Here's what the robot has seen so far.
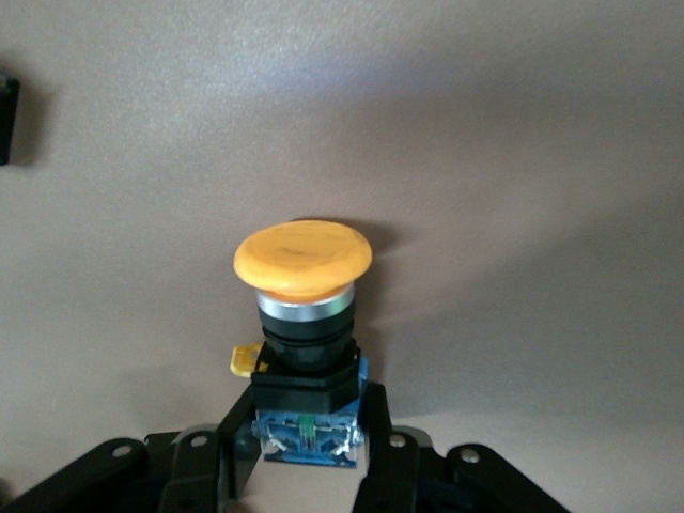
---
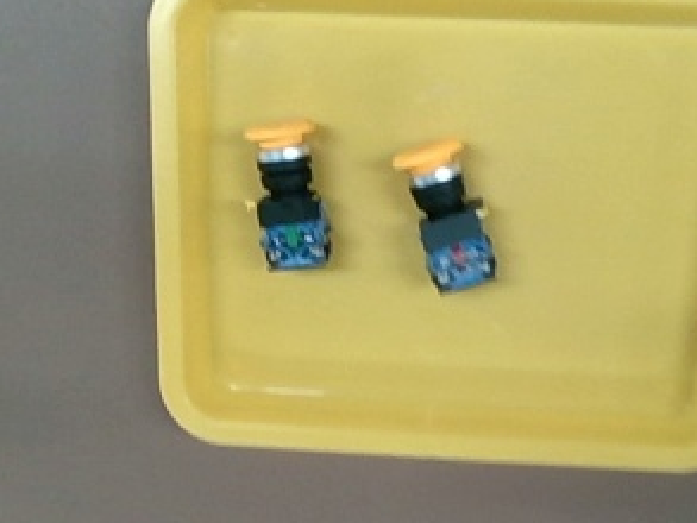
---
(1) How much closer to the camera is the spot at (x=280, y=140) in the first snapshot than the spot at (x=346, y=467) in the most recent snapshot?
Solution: 42.8 centimetres
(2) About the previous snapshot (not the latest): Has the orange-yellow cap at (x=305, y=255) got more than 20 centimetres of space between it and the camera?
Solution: Nope
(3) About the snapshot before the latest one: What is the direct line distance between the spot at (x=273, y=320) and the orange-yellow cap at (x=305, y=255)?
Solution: 2.1 centimetres
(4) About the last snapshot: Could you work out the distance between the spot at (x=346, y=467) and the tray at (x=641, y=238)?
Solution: 22.0 centimetres
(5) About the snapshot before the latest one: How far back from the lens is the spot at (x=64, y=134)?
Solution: 14.0 centimetres
